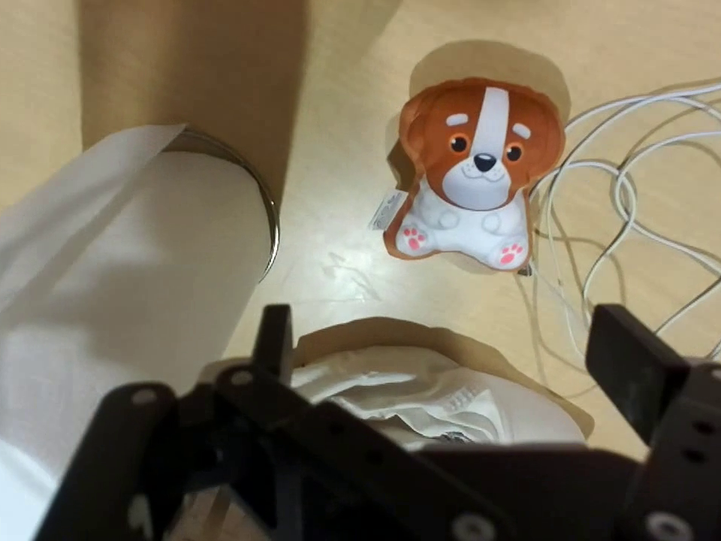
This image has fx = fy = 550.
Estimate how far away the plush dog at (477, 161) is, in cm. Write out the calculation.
True size ~ 11.3 cm
Edges: (465, 254), (489, 80)
Size in the image = sqrt((489 - 465)**2 + (254 - 80)**2) = 176 px
Distance = focal length * true size / size in the image = 550 * 11.3 / 176 = 35.3 cm
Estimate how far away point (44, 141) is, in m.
0.446
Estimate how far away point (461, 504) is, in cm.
7.2
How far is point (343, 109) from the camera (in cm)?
39.7
